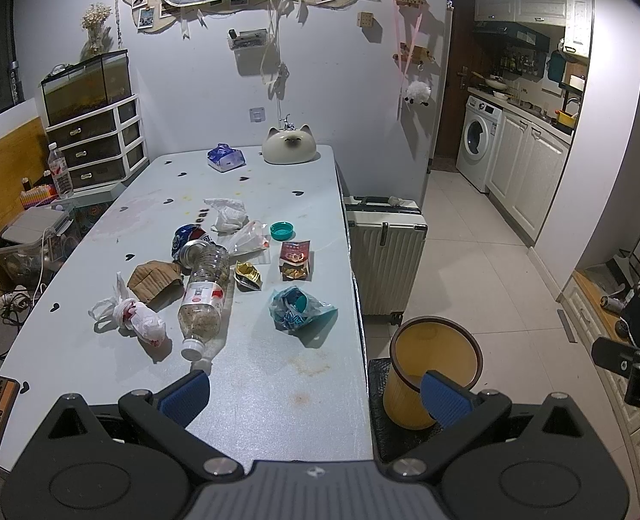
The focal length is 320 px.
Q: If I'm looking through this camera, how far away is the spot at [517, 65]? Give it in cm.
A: 227.4 cm.
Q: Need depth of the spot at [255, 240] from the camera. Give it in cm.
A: 62.6 cm.
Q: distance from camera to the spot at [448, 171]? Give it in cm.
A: 304.5 cm.
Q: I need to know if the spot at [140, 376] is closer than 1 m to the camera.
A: Yes.
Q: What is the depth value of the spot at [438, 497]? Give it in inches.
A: 1.8 in.
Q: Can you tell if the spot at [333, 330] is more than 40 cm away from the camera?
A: Yes.
